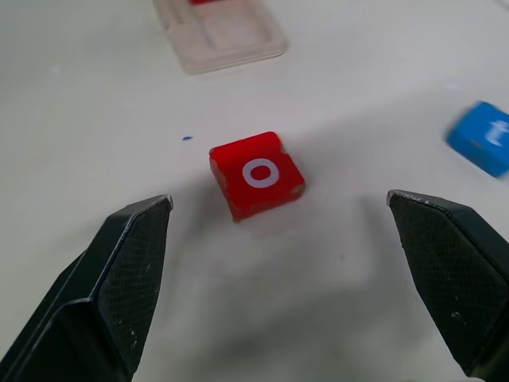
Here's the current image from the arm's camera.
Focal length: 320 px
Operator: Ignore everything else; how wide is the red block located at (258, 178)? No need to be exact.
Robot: 0.03 meters.
